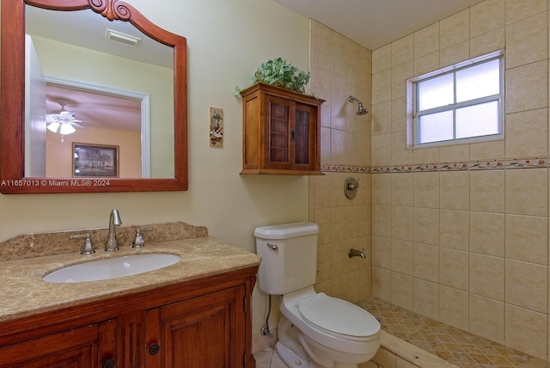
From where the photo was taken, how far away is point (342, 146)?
220cm

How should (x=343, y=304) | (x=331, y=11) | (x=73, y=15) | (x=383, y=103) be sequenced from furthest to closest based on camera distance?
(x=383, y=103) → (x=331, y=11) → (x=343, y=304) → (x=73, y=15)

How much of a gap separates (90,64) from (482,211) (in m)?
2.37

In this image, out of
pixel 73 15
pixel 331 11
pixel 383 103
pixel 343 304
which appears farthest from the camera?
pixel 383 103

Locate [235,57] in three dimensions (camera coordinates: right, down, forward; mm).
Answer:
(-232, -751, 1633)

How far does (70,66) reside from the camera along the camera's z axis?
3.87ft

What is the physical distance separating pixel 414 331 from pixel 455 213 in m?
0.86

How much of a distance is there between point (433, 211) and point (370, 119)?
0.93 metres

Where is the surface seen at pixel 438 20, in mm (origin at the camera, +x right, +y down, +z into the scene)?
(1192, -1192, 2006)

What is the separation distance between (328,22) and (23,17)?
178cm

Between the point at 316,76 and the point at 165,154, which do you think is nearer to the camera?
the point at 165,154

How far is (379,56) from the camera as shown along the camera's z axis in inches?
94.7

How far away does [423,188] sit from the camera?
2.11 m

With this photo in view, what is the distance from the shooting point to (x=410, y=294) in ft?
7.14

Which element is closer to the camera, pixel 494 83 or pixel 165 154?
pixel 165 154

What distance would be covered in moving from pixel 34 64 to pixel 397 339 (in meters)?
2.37

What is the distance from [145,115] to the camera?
4.45 feet

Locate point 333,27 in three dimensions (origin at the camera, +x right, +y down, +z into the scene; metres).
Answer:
(0.45, -1.20, 2.11)

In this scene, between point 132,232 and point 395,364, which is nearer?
point 132,232

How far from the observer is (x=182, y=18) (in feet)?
4.74

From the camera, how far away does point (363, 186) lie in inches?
93.6

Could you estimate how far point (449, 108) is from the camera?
208 centimetres

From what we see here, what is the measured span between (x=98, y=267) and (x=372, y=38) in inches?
95.7
